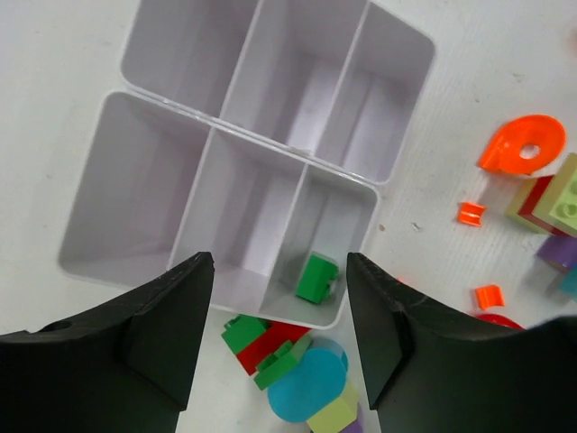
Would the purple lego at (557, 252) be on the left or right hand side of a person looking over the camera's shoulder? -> right
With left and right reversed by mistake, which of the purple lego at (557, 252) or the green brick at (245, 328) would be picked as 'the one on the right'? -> the green brick
